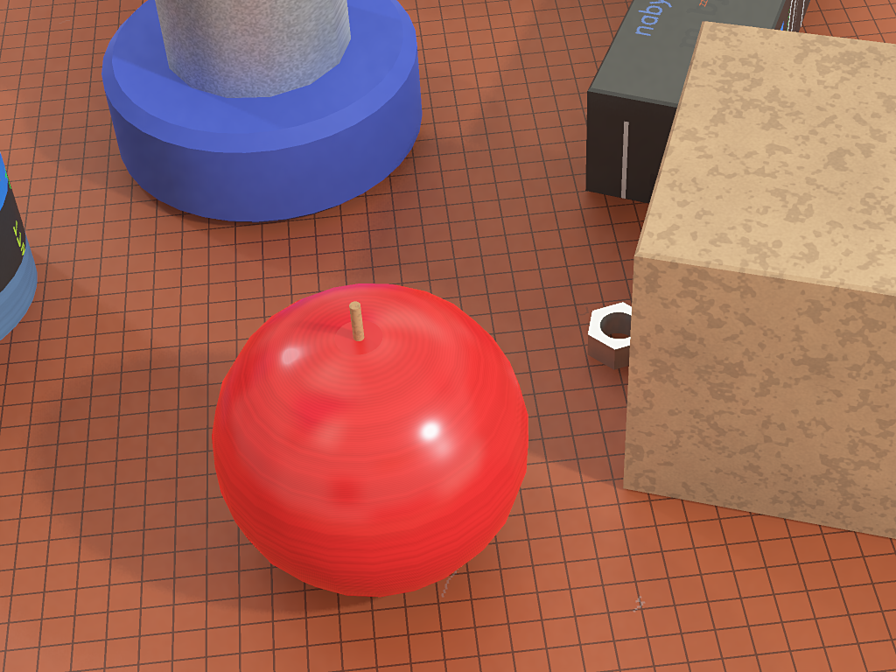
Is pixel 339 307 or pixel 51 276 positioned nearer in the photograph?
pixel 339 307

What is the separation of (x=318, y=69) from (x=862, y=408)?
0.20 metres

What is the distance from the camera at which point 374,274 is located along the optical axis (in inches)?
19.01

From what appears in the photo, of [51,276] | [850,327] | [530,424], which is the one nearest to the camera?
[850,327]

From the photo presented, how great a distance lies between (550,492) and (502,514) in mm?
45

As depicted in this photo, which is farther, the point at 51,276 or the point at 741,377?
the point at 51,276

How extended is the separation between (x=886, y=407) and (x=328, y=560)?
0.435 feet

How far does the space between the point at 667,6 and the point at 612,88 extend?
0.04 meters

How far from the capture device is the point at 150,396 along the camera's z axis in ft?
1.49

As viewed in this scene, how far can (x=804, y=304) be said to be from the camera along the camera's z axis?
1.176 ft

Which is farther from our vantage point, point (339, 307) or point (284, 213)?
point (284, 213)

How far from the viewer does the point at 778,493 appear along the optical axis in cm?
40.6

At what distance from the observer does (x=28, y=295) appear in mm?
479

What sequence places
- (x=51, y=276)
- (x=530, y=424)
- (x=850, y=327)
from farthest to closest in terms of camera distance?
(x=51, y=276) → (x=530, y=424) → (x=850, y=327)

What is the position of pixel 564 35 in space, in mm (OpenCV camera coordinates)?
(40, -104, 562)

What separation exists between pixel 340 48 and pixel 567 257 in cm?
9.5

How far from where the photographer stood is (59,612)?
0.40 metres

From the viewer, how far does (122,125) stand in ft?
1.62

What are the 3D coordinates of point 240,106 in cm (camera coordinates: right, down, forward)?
(-6.2, -6.9, 48.5)

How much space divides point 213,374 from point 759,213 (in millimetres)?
168

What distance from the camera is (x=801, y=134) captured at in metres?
0.39

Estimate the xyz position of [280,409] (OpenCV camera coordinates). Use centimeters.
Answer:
(-3.7, 1.6, 36.1)

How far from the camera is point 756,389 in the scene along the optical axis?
1.253 feet
